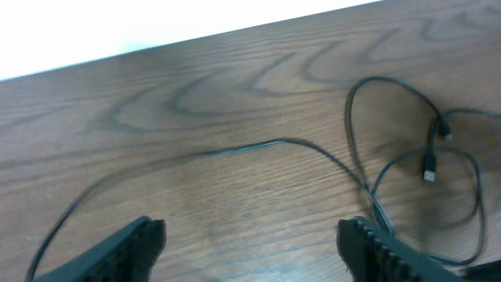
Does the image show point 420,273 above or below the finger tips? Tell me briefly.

Point 420,273 appears below the finger tips in the image.

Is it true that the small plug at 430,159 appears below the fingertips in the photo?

No.

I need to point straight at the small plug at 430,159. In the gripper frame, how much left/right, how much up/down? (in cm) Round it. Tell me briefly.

Move the gripper 26 centimetres right and 11 centimetres down.

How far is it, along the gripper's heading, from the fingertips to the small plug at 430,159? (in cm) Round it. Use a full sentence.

The gripper's remaining advance to be level with the small plug at 430,159 is 25 centimetres.

